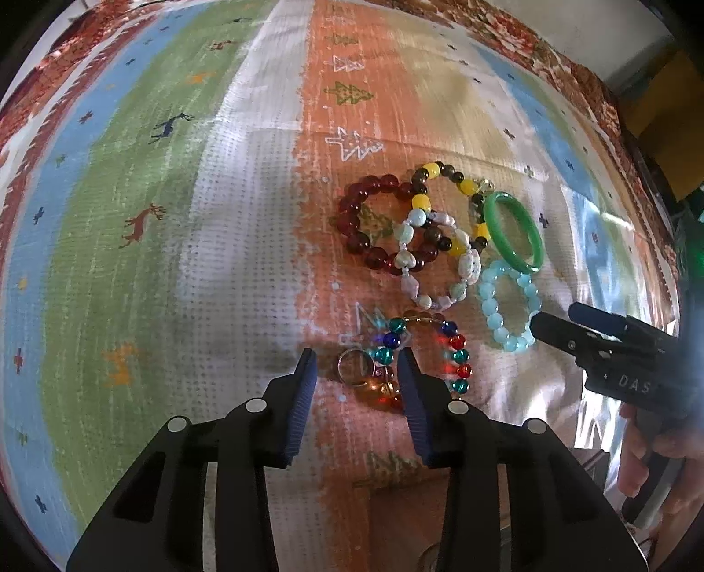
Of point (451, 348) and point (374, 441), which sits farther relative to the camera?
point (451, 348)

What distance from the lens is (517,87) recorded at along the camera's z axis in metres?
0.318

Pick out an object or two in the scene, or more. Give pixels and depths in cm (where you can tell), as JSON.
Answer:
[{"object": "striped patterned cloth", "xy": [247, 247], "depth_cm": 13.7}, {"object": "multicoloured glass-bead bracelet", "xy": [458, 352]}, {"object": "small metal ring", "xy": [352, 365]}, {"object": "dark red bead bracelet", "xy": [365, 220]}, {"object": "pale stone bracelet", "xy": [469, 269]}]

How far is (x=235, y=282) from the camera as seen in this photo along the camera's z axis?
12.9 centimetres

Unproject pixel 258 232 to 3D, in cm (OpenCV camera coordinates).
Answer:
(-5.5, -3.2, 14.1)

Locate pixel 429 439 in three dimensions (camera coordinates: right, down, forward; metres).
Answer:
(0.020, 0.041, 0.065)

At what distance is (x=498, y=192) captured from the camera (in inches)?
7.48

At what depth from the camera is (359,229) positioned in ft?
0.525

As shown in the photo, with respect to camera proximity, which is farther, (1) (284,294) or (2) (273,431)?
(1) (284,294)

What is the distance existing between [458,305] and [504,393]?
0.237 feet

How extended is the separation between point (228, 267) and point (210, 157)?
0.265ft

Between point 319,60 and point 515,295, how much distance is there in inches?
11.24

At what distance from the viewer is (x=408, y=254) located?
5.71 inches

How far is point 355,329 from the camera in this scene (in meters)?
0.144

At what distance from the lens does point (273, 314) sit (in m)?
0.131

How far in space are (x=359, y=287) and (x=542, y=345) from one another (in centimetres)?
15.8

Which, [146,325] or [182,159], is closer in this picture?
[146,325]

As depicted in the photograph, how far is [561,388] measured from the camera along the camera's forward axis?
17.0cm
